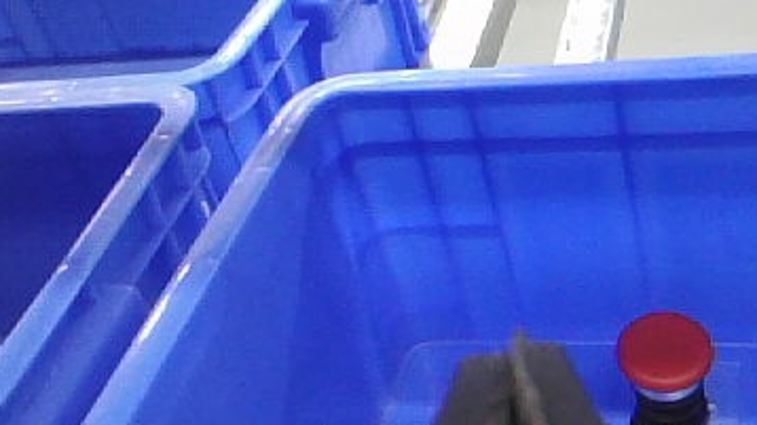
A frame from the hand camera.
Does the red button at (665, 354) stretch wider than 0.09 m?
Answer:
No
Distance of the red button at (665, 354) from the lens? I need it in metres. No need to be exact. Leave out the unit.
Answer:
0.40
